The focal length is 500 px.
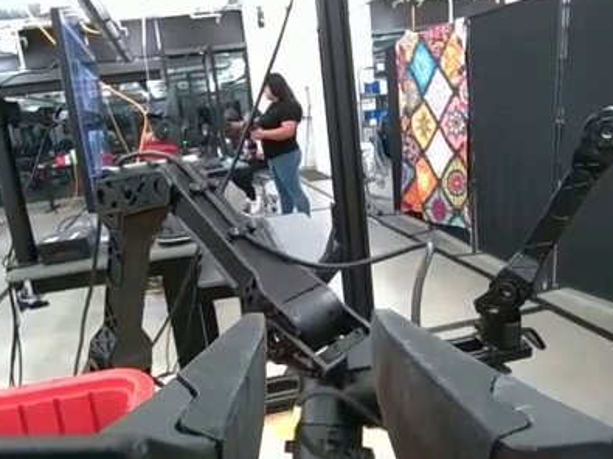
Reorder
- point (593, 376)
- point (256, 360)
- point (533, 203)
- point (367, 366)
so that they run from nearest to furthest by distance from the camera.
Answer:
point (256, 360) → point (367, 366) → point (593, 376) → point (533, 203)

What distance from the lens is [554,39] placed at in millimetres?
2863

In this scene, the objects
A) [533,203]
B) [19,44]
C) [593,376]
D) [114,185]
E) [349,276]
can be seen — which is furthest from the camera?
[19,44]

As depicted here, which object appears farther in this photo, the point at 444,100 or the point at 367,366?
the point at 444,100

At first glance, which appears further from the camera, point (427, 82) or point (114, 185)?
point (427, 82)

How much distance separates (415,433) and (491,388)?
0.018 m

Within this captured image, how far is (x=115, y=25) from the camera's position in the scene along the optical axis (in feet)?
16.271

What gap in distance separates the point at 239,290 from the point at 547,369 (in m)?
2.340

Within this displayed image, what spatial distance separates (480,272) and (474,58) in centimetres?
143.6

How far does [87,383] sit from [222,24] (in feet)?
17.977

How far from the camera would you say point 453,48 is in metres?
3.644

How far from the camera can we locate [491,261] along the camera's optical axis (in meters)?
3.597

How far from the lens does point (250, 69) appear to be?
536.7 cm

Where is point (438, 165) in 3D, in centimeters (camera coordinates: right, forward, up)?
(101.6, 401.3, 50.1)

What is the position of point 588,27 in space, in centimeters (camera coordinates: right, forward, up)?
(142.1, 265.6, 102.4)

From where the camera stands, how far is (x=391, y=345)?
0.092 m

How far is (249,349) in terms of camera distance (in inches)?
3.28

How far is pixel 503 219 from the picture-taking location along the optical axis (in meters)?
3.425

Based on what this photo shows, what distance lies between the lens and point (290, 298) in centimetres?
42.0

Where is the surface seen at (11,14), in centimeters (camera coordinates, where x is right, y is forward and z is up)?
(-284.0, 462.7, 207.3)

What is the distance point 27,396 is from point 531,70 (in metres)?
3.211

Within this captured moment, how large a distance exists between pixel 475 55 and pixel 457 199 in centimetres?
101.7

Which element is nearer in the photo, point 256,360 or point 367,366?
point 256,360
